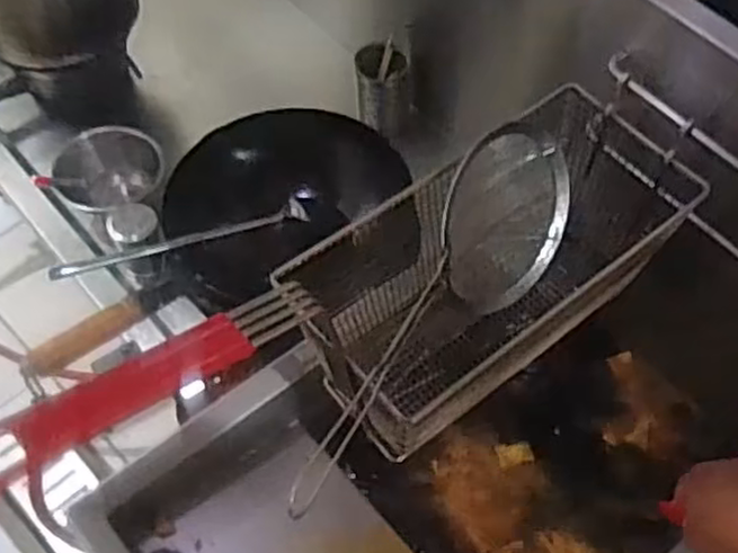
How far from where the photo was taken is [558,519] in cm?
82.8

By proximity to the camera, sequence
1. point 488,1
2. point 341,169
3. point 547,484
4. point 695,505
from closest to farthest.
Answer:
point 695,505 < point 547,484 < point 341,169 < point 488,1

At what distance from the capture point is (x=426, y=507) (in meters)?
0.856

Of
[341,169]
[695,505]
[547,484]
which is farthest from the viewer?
[341,169]

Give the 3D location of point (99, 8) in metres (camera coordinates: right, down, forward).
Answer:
(-0.386, -0.379, 1.222)

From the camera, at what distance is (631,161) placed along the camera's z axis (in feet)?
2.372

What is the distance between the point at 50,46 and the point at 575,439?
3.094ft

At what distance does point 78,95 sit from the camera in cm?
128.7

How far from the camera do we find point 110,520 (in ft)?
2.187

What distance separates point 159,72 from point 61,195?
0.422 metres

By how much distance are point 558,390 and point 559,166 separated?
0.900 ft

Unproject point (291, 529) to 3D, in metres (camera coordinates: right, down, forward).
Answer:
(-0.078, 0.256, 0.755)

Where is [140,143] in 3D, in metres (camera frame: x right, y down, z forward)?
(-0.331, -0.187, 1.199)

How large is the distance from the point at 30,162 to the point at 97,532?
0.828 metres

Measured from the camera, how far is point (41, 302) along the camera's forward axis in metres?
2.157

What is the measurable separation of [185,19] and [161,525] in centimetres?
108.8

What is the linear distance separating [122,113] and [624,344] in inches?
34.36

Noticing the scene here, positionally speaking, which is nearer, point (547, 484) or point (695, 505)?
point (695, 505)

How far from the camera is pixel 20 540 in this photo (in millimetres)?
1583

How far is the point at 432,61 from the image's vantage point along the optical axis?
4.587 ft

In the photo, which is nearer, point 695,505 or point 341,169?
point 695,505

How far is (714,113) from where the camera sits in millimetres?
700

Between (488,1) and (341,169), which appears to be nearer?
(341,169)
